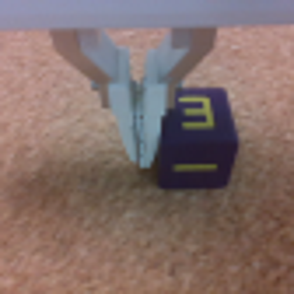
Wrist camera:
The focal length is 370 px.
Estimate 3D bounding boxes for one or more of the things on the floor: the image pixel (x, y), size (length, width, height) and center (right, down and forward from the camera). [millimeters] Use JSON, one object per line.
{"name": "purple cube", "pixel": [197, 134], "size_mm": [44, 37, 29], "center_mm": [24, -4, 187]}

